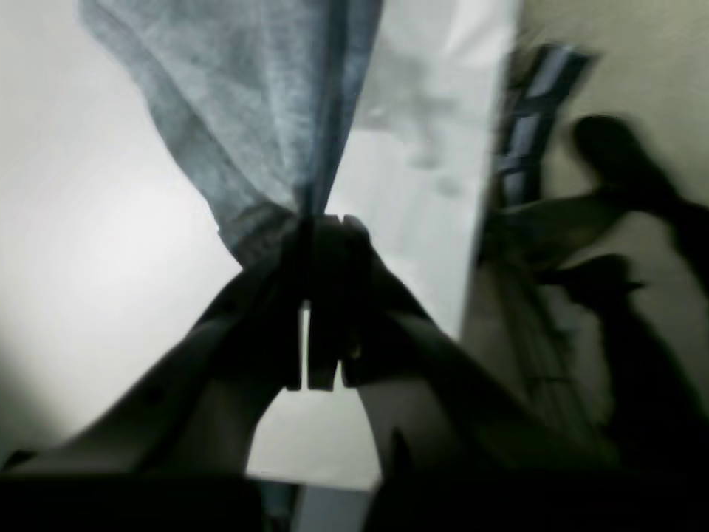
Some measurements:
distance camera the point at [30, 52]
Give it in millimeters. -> 292 millimeters
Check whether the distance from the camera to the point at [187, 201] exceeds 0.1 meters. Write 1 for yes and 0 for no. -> 1
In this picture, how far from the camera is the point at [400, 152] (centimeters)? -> 32.9 centimeters
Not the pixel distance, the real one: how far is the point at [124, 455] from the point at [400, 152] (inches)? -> 12.2 inches
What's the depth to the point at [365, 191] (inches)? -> 13.8 inches
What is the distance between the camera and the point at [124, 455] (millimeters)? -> 50 millimeters
